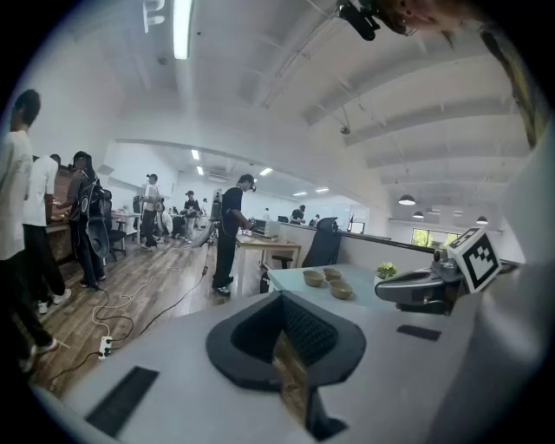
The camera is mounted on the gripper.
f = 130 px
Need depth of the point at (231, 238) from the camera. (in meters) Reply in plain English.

Approximately 1.58 m.

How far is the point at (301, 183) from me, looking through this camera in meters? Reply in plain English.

Depth: 5.16 m.

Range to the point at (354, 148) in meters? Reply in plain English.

The depth is 3.49 m.

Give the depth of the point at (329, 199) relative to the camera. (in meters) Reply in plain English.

It's roughly 5.27 m from the lens.

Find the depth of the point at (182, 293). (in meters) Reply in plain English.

About 1.27 m.

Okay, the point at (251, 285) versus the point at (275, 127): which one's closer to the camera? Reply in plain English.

That would be the point at (251, 285).

